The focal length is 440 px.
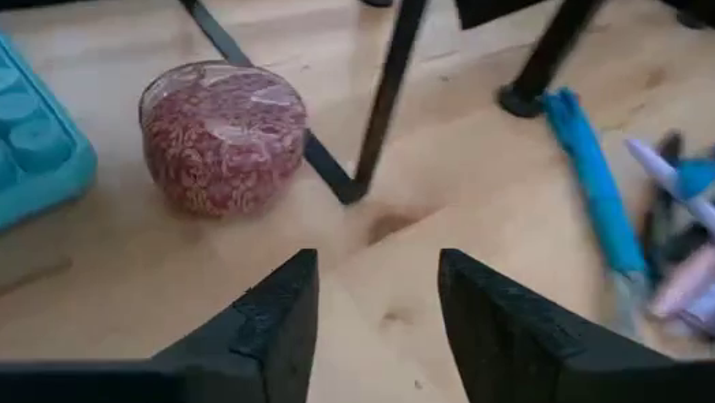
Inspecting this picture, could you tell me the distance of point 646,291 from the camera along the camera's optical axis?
0.641 feet

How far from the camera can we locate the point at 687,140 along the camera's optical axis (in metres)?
0.295

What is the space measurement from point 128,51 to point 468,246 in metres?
0.208

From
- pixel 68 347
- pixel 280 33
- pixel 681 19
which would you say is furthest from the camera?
pixel 681 19

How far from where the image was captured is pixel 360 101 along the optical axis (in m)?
0.250

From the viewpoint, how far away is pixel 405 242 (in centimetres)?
19.2

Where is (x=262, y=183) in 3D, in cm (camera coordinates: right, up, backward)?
(-3.7, 0.7, -16.9)

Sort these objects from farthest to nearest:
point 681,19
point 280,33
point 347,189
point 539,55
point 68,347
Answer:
point 681,19, point 280,33, point 539,55, point 347,189, point 68,347

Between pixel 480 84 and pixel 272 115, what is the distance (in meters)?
0.171

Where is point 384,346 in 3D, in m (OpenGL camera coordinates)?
(0.009, -0.052, -0.159)

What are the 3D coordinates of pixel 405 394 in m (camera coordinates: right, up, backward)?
(0.016, -0.065, -0.150)

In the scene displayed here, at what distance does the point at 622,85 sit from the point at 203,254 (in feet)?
1.044

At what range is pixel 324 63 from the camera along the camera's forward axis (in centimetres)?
26.8

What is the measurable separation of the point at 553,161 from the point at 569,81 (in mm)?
99

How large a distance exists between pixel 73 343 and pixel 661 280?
0.767ft

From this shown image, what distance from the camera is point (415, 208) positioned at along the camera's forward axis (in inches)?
8.11

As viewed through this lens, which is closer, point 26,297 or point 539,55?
point 26,297

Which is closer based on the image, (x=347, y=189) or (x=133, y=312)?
(x=133, y=312)

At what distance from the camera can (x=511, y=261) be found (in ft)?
0.646

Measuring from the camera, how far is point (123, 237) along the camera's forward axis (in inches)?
6.49

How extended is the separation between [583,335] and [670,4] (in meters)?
0.522

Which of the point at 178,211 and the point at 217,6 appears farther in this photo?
the point at 217,6

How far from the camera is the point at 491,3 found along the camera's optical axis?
0.252 meters
